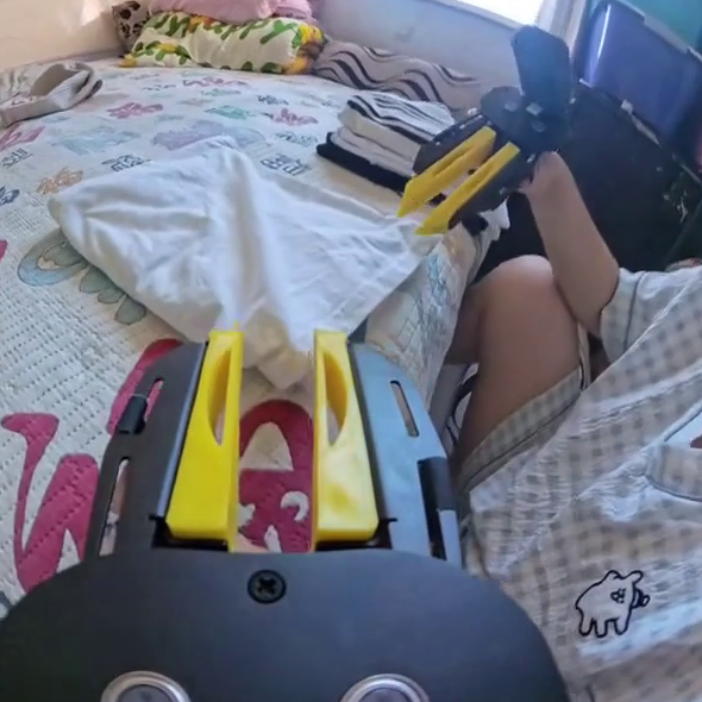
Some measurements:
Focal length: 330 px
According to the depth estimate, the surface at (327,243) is 35.8 cm from the camera.
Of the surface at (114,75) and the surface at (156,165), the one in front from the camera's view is the surface at (156,165).
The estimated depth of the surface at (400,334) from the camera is 34.0 cm.
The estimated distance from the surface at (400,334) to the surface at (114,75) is 158.9 cm.
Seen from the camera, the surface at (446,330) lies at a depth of 45.6 cm.
